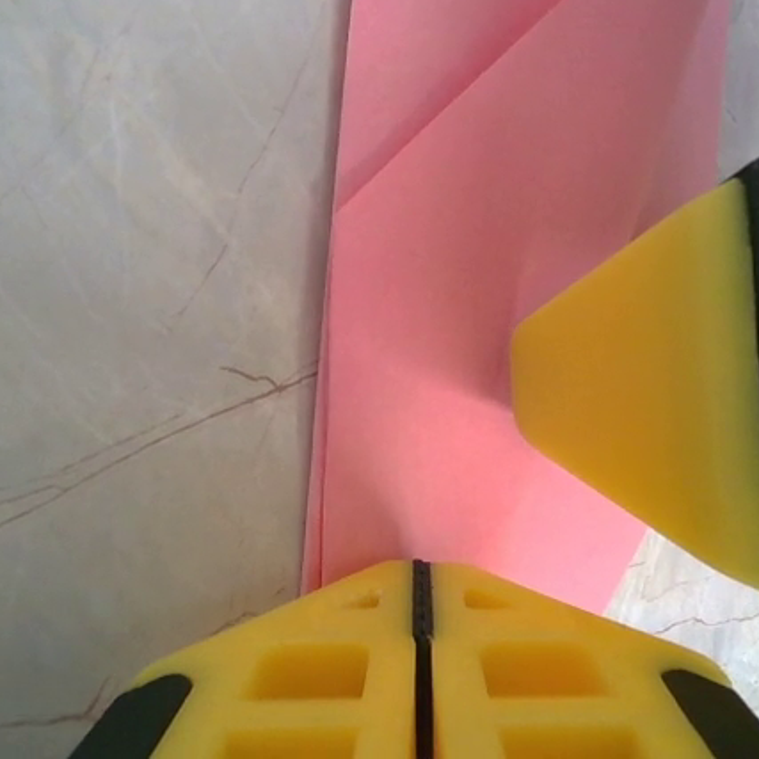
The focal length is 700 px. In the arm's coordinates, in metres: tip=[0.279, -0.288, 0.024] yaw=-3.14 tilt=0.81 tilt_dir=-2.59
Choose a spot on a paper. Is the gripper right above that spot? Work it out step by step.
Paper: at (463, 262)
Going straight down, the gripper lands at: (392, 584)
Error right in the image ≈ 0.012 m
Error up in the image ≈ 0.045 m
Image right, in the arm's axes = (cos(yaw), sin(yaw)) = (cos(-3.14), sin(-3.14)) = (-1.000, -0.002)
Image up, in the arm's axes = (-sin(yaw), cos(yaw)) = (0.002, -1.000)
Move = error right × image right + error up × image up = 0.012 × (-1.000, -0.002) + 0.045 × (0.002, -1.000) = (-0.012, -0.045) m
Target = tip + move = (0.279, -0.288) + (-0.012, -0.045) = (0.267, -0.333) m
Length of the move = √((-0.012)² + (-0.045)²) = 0.047 m
Lined up (within 0.02 m)? 0.047 ≥ 0.02, so no
